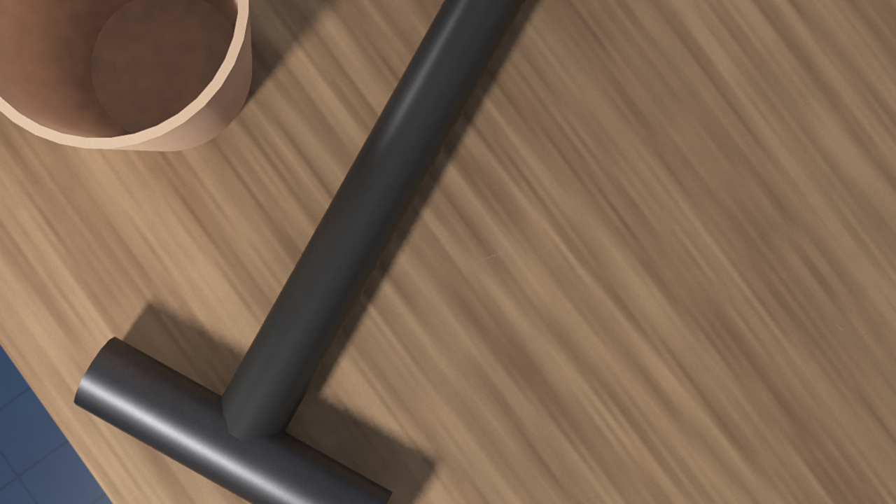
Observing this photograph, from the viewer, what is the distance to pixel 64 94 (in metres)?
0.511

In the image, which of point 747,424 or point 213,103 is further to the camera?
point 747,424

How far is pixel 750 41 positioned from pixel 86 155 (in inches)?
9.46

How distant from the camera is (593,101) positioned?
55.1cm

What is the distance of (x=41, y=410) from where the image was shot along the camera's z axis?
1388 mm

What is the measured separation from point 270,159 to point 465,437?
4.74 inches

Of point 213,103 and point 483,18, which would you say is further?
point 483,18

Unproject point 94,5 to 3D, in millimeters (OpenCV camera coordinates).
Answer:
(-122, -85, 533)

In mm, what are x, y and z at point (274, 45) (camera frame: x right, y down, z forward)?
(-62, -74, 552)

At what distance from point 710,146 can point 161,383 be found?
20.9cm

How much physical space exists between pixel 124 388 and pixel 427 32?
0.524 feet

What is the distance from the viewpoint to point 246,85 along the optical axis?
526 millimetres

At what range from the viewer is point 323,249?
52.4 cm

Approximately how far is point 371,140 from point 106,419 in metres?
0.131

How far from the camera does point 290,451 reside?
0.521 metres

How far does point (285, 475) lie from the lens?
517 mm

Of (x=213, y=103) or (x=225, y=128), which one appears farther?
(x=225, y=128)

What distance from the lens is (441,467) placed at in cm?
54.3

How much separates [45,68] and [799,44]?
26.2 centimetres

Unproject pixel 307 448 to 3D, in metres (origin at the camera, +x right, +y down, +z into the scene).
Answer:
(-0.048, 0.067, 0.527)

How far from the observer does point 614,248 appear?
54.8 centimetres
